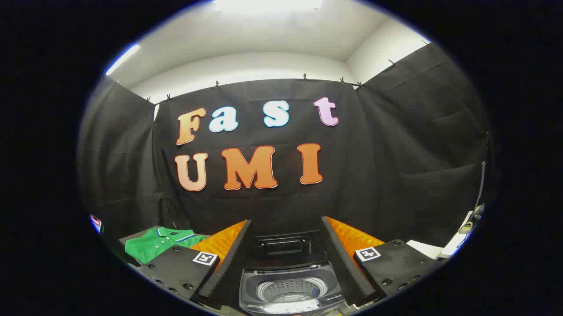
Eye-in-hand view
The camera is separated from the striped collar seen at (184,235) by 41.2 cm.
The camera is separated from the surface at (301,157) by 101.2 cm.
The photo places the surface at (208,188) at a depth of 98.6 cm.
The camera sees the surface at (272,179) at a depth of 99.2 cm.
